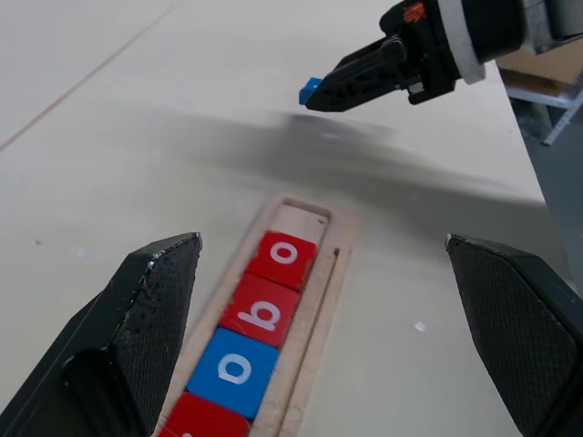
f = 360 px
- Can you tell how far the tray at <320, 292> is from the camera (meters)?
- It's roughly 0.182 meters from the lens.
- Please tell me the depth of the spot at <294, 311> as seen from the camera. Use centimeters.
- It's roughly 17.1 centimeters from the lens.
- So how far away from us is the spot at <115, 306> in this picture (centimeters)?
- I'd estimate 6.2 centimeters.
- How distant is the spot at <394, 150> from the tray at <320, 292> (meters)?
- My estimate is 0.136 meters.
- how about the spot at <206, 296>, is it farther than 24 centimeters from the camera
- nope
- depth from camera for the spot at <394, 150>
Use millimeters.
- 264 millimeters, roughly.
